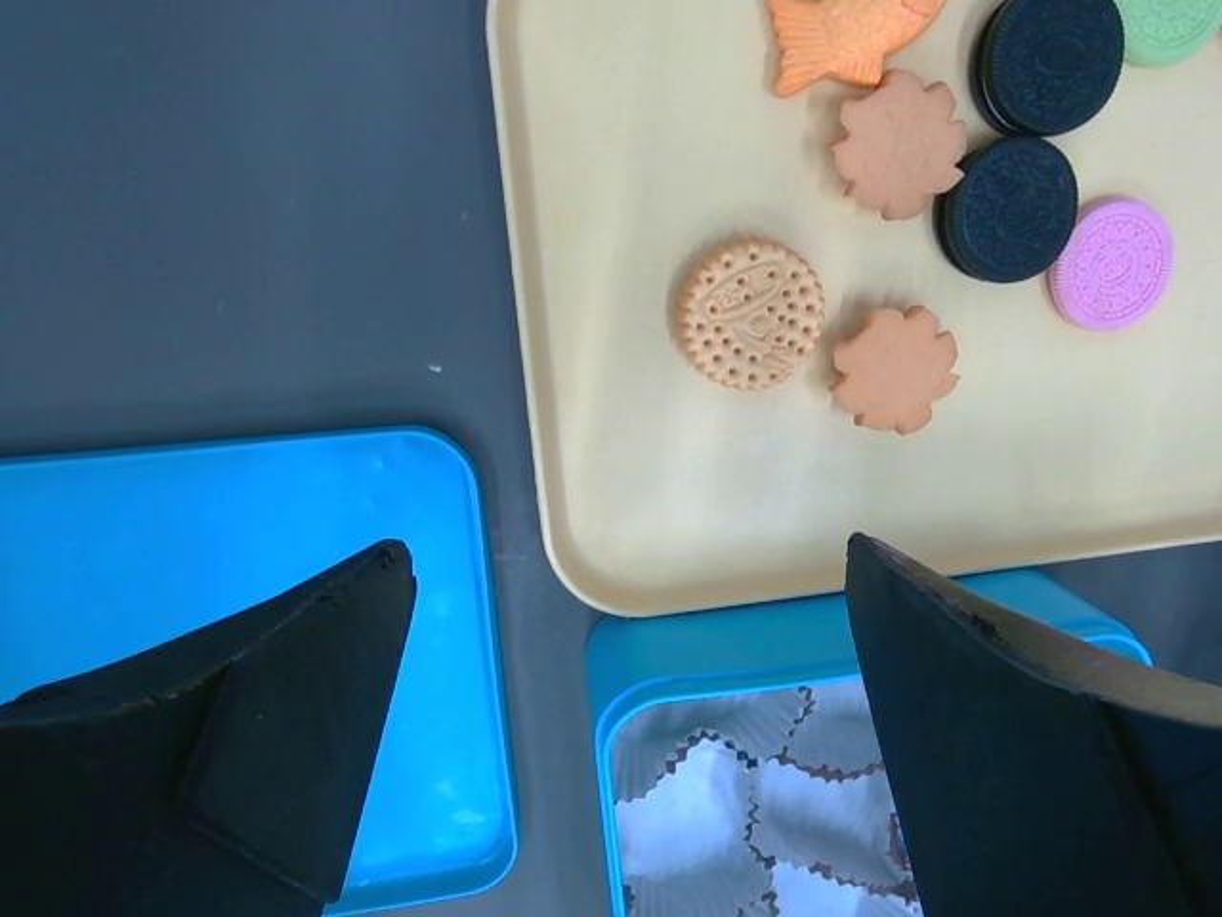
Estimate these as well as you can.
**Would the flower-shaped orange cookie at <902, 151> go between two walls 0.07 m apart?**
Yes.

**The round dotted orange cookie at <749, 314> — how wide is it in reality? Answer in a sentence.**
A gripper closing on the round dotted orange cookie at <749, 314> needs an opening of about 0.048 m.

**From this vantage point, how far off is the round dotted orange cookie at <749, 314>? Answer in a sentence.**
In this image, the depth of the round dotted orange cookie at <749, 314> is roughly 0.241 m.

**What distance is the pink cookie at <1110, 276> from the camera at? Answer in a sentence.**
The pink cookie at <1110, 276> appears at a camera distance of 0.258 m.

